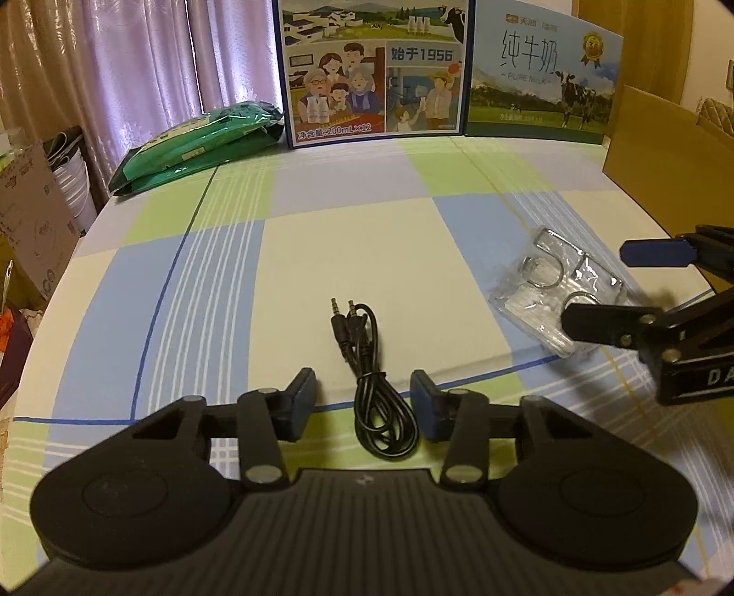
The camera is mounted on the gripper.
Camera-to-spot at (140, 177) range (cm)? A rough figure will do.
32
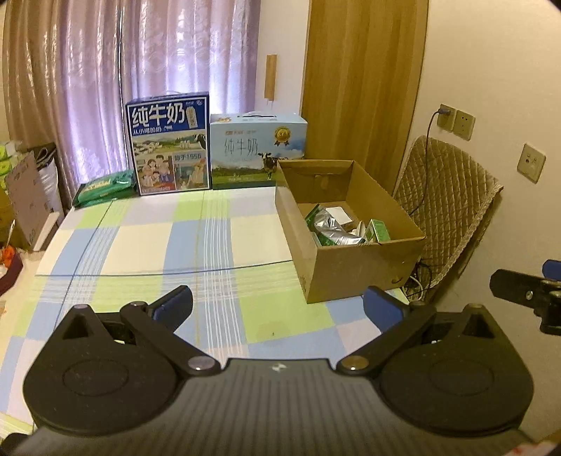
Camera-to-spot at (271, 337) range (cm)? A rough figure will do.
38
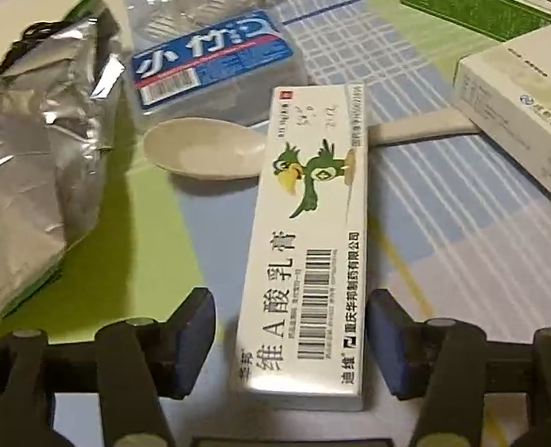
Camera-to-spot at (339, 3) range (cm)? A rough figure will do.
29
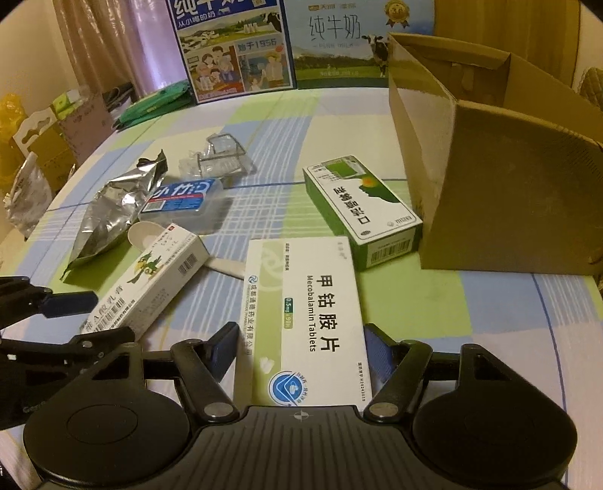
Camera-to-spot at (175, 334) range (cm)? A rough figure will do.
19
